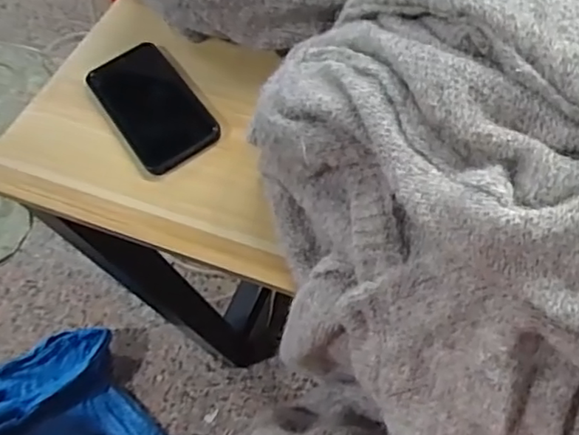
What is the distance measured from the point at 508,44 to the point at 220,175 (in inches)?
11.54

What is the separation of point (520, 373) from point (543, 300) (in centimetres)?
5.7

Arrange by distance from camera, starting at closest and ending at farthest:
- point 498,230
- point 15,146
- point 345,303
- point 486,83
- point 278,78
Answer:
point 498,230
point 486,83
point 345,303
point 278,78
point 15,146

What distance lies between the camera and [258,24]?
21.55 inches

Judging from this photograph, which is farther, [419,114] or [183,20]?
[183,20]

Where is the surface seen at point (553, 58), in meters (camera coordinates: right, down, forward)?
(0.165, -0.099, 0.335)

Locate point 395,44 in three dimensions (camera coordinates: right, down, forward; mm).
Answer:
(77, -126, 406)

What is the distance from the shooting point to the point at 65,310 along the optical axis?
4.237 feet

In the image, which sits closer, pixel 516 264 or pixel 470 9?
pixel 516 264

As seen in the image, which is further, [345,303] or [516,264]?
[345,303]

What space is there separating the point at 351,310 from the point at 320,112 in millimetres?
146

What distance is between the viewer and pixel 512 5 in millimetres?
357

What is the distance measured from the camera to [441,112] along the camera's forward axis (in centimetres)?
37.3

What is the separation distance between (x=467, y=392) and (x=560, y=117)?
0.609 ft

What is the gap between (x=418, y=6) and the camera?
16.33 inches

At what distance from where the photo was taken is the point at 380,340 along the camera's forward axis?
0.412 m

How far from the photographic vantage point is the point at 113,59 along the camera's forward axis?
24.82 inches

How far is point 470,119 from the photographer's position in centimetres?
36.5

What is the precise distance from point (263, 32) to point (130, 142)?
16.6 centimetres

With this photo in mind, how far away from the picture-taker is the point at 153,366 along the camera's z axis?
1.194 metres

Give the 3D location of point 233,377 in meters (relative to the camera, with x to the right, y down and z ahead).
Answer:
(-0.098, 0.300, 1.167)

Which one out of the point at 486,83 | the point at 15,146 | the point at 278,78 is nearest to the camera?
the point at 486,83

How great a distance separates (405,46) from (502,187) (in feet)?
0.433
